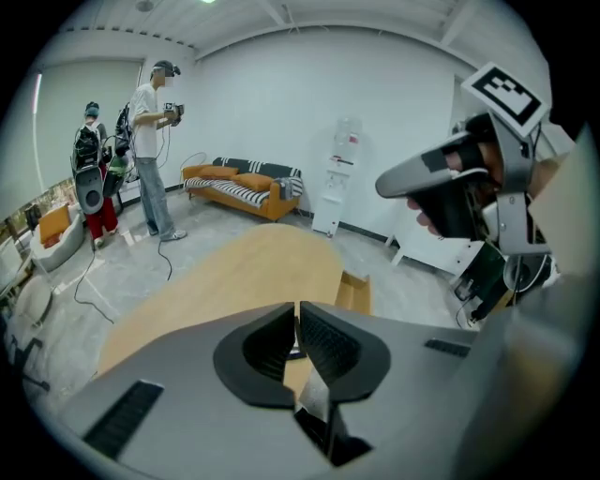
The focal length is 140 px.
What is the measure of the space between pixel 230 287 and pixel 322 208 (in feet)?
4.322

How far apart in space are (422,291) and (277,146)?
234.9 centimetres

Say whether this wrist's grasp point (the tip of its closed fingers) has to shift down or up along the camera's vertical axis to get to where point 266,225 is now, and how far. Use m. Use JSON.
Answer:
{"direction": "up", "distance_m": 0.116}

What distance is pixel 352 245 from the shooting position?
156.9cm

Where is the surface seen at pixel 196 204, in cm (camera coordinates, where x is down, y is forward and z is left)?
(-48.3, 183.0, 153.1)

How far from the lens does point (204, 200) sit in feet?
6.598

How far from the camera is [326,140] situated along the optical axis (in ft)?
4.774

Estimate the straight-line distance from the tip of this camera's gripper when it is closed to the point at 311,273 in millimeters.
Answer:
416

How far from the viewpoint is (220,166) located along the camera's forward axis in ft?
6.141

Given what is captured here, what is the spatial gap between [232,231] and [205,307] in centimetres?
122.6

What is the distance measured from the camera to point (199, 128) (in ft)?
6.079

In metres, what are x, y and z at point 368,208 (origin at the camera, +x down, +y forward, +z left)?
(-0.357, 1.651, -0.883)

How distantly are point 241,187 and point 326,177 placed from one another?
3.083 ft

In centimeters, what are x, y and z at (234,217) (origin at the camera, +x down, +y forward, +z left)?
(-23.8, 167.6, 79.7)

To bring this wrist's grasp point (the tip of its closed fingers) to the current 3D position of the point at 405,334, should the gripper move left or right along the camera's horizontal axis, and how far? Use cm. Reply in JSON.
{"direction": "right", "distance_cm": 4.5}

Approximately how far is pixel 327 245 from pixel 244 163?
6.183 ft

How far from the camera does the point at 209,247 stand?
3.789 ft

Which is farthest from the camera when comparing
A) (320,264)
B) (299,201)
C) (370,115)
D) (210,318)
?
(299,201)

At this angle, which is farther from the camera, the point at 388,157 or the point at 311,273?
the point at 388,157

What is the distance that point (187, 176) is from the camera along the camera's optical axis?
1681 millimetres

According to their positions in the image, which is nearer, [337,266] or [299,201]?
[337,266]

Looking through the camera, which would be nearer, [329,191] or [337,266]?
[337,266]

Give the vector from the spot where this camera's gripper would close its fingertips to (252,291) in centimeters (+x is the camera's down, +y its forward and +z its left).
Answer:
(11.3, 29.6, 14.8)

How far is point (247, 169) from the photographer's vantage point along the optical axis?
73.39 inches

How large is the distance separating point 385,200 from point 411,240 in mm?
591

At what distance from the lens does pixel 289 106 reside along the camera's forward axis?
137.7 centimetres

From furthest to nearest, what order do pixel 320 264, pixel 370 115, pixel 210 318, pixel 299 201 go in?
pixel 299 201 → pixel 370 115 → pixel 320 264 → pixel 210 318
